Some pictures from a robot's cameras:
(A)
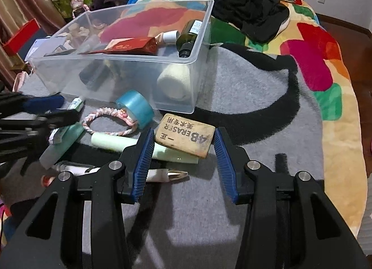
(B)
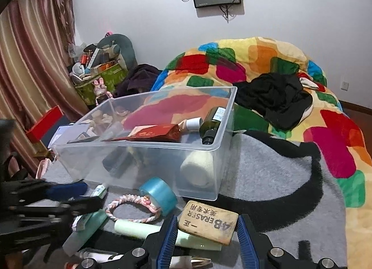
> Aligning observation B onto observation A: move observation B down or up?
Up
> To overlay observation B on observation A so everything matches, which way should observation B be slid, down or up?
Up
